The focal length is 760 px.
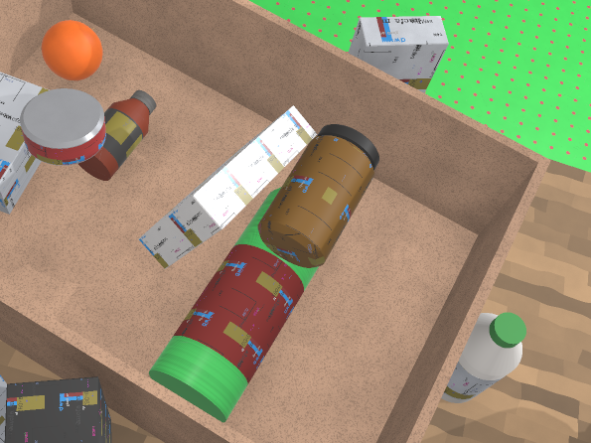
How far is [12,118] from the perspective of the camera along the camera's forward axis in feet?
2.676

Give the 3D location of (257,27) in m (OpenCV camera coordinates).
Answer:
(-0.040, -0.208, 0.816)

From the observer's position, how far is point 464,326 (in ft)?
2.209

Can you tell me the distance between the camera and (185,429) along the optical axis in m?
0.650

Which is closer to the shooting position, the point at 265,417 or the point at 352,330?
the point at 265,417

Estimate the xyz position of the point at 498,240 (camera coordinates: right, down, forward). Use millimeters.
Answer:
(194, 19, 739)

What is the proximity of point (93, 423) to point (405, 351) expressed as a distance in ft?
1.198

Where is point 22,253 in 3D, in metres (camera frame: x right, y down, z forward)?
(-0.295, 0.035, 0.818)

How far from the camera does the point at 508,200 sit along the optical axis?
2.720 feet

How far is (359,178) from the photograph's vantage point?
2.422ft

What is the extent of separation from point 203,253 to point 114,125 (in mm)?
173

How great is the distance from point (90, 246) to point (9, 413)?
271mm

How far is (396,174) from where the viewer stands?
35.36 inches

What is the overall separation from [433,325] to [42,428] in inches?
17.30

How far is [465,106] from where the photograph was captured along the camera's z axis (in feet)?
6.727

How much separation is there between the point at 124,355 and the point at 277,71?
35.2cm

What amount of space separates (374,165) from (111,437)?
14.74 inches

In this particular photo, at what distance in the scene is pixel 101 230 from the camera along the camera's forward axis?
84.3 cm

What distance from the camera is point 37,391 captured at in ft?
1.974
